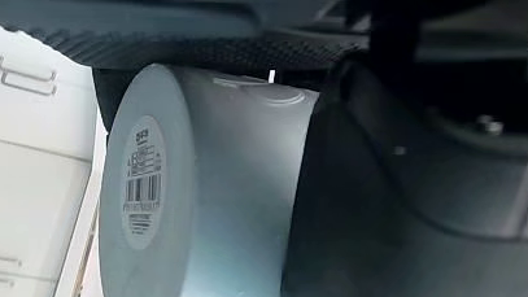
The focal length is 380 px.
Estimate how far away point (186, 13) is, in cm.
5.6
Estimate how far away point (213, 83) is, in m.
0.08
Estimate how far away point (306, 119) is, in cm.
8.2
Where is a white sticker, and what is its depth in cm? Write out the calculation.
Location: (144, 223)
Opposite edges: (144, 117), (144, 248)
Span in the image = 248 − 117 = 131 px
Real span ≈ 3.0 cm
Depth = focal length × real span ÷ span in the image = 380 × 3.0 ÷ 131 = 8.7 cm
